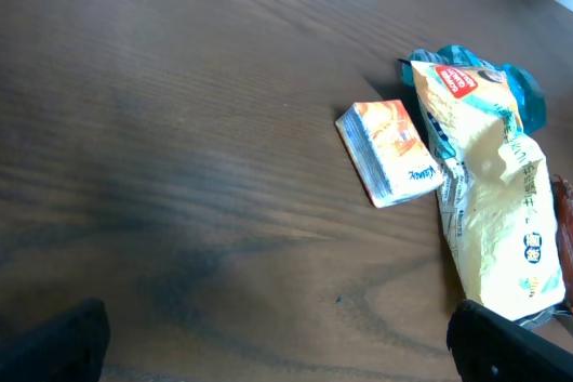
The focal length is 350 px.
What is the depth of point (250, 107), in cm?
23.2
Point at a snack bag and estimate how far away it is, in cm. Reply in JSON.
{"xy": [495, 193], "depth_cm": 24.2}
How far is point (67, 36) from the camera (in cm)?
19.5
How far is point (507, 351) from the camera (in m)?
0.07
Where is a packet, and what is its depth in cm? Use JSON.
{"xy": [399, 172], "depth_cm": 23.4}
